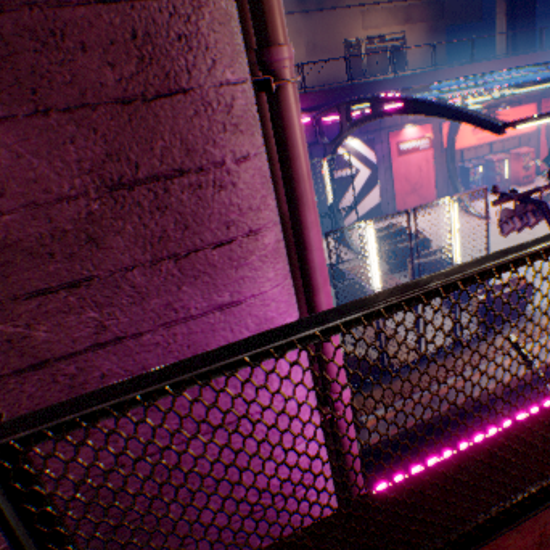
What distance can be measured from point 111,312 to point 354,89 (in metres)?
24.7

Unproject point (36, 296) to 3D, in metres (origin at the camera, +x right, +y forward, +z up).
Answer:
(-1.15, 2.79, -0.11)

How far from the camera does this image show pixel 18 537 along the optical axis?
1.45 meters

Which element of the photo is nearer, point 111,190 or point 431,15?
point 111,190

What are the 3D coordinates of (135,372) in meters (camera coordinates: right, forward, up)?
(-0.75, 3.07, -0.56)

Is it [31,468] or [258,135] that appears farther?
[258,135]

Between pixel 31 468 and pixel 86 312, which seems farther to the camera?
pixel 86 312

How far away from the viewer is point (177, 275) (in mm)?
2965

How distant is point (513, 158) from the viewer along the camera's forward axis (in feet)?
94.3

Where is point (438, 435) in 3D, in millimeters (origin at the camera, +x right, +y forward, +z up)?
(4414, 13086, -4290)

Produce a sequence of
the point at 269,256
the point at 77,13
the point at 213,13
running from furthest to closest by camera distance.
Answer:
1. the point at 269,256
2. the point at 213,13
3. the point at 77,13

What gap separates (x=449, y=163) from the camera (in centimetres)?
2675

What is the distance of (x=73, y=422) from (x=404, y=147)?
1087 inches

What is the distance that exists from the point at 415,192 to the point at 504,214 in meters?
20.0

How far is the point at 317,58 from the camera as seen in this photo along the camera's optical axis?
44953mm

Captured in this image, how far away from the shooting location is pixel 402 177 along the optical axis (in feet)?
89.8

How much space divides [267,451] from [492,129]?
12143mm

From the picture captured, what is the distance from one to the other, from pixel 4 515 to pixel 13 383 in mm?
1592

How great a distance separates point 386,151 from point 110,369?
2573 centimetres

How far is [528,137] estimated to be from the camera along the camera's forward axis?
96.2ft

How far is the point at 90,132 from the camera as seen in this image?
2.63 meters

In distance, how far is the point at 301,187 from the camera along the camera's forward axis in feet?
11.4

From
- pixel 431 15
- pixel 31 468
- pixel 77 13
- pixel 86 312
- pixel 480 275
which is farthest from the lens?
pixel 431 15
